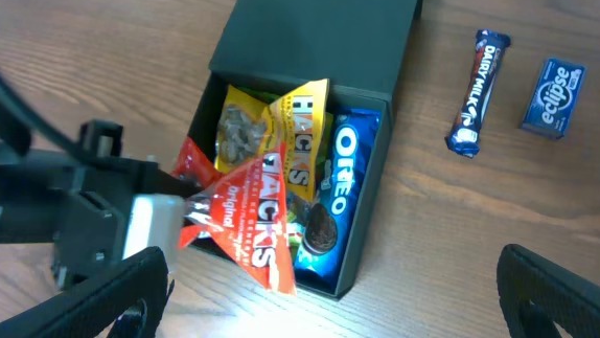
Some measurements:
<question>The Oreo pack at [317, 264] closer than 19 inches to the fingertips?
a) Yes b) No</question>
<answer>a)</answer>
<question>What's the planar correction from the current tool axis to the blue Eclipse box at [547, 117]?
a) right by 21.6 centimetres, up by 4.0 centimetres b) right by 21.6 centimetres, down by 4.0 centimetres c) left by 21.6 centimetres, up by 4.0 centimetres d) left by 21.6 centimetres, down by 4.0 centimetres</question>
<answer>b)</answer>
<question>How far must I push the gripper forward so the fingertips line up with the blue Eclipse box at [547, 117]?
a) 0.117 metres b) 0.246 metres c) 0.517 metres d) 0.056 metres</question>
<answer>b)</answer>
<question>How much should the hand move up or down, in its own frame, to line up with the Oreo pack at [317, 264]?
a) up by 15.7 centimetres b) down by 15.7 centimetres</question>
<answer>b)</answer>
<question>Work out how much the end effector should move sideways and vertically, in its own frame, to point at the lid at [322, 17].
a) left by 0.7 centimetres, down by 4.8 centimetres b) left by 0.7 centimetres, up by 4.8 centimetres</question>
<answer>b)</answer>
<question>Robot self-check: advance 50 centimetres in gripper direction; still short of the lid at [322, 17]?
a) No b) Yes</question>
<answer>a)</answer>
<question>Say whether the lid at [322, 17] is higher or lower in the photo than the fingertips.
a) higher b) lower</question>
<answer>a)</answer>
